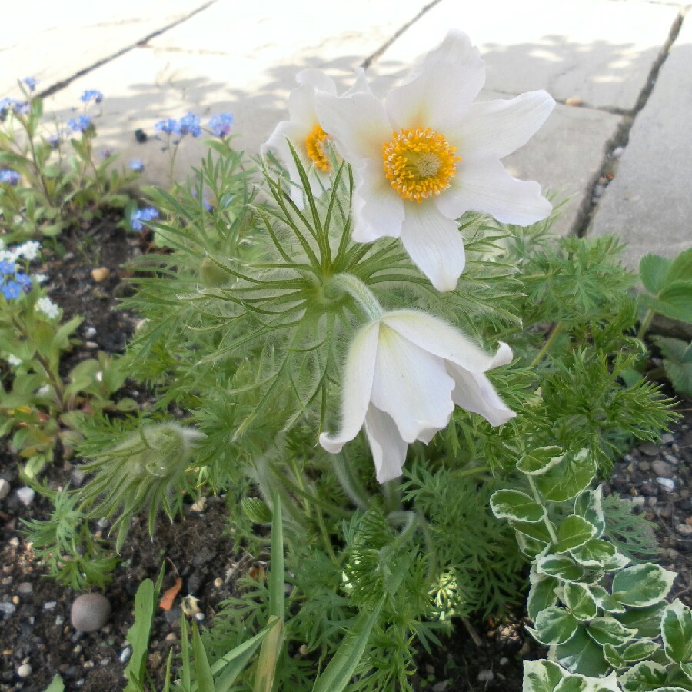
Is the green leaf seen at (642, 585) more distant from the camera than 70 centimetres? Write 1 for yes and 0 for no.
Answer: 0
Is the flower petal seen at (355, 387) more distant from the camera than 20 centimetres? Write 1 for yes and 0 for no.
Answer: 1
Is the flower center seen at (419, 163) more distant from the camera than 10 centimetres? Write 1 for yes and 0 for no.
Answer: 1
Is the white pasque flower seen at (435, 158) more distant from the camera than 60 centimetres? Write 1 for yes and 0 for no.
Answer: 0
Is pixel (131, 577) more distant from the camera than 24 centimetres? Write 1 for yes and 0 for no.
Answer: 1
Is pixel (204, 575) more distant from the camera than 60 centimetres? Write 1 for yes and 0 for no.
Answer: 0
